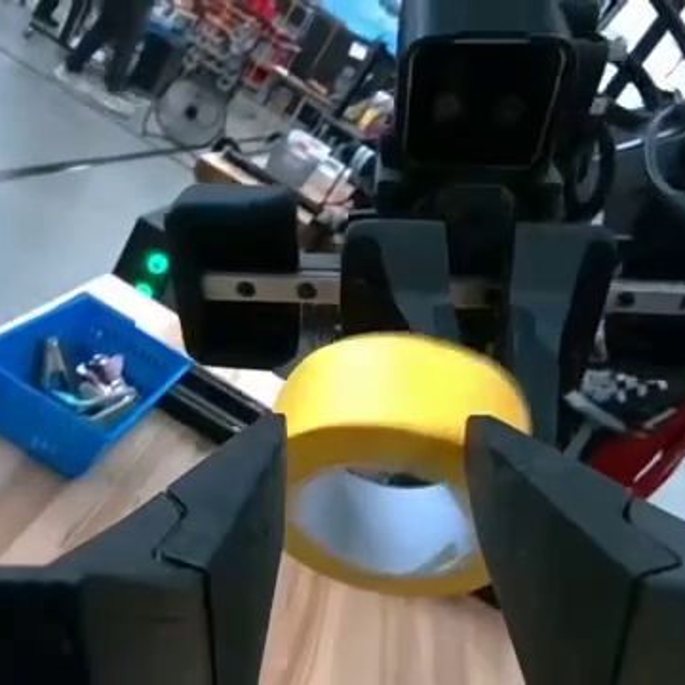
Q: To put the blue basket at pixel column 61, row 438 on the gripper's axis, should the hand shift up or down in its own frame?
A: Down.
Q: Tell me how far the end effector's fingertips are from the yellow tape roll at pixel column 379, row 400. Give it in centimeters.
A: ~1 cm.
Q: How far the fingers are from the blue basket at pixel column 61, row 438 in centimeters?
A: ~37 cm.
